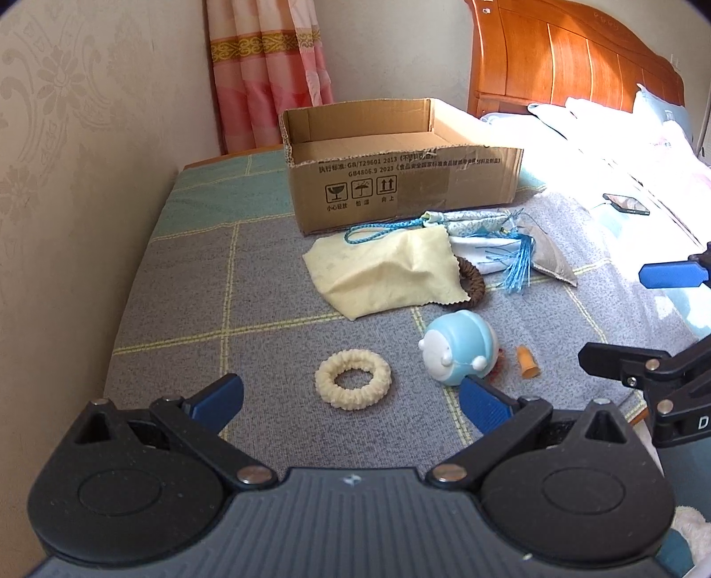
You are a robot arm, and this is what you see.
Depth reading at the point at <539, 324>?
23.3 cm
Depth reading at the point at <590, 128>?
79.4 cm
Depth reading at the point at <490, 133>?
34.7 cm
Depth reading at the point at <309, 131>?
46.1 cm
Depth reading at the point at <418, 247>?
24.2 cm
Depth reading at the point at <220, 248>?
31.4 cm
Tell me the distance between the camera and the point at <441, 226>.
24.8 cm
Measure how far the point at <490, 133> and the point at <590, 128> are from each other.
86.3 cm
